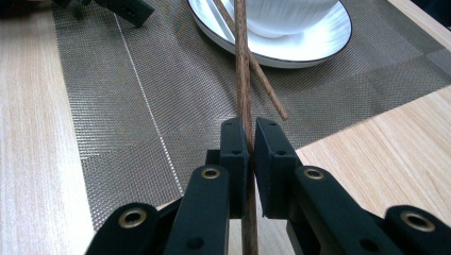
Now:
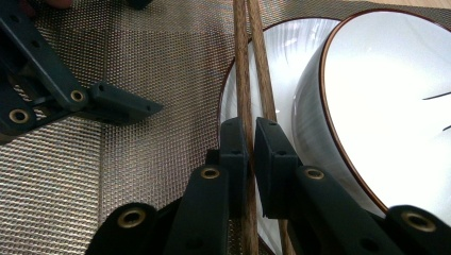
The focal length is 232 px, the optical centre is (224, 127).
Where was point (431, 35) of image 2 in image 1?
out of view
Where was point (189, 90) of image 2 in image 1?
[166, 11]
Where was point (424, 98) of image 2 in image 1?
out of view
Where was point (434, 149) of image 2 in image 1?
out of view
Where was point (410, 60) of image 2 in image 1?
out of view
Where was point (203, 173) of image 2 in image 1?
on the gripper
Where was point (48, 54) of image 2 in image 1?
moved
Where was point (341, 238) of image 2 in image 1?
on the gripper
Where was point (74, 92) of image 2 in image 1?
moved
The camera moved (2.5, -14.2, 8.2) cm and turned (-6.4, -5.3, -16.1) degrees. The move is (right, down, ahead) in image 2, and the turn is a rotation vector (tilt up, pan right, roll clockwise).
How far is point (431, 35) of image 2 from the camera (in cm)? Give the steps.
Same point in image 1: out of view, so can't triangulate
Depth ≈ 12.0 cm
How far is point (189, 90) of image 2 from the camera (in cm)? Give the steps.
Same point in image 1: (166, 11)
Lens distortion: small
Without the rotation = (166, 11) rotated by (6.4, 5.3, 16.1) degrees = (225, -31)
Parallax in y = -31 − 90 = -121 px
Pixels from centre = -31 − 127 = -158 px
Depth = (focal length × move down − pixels from centre × move ahead) / parallax = (232 × (-14.2) − (-158) × 8.2) / (-121) = (-3294.4 − (-1295.6)) / (-121) = -1998.8 / (-121) = 16.5 cm
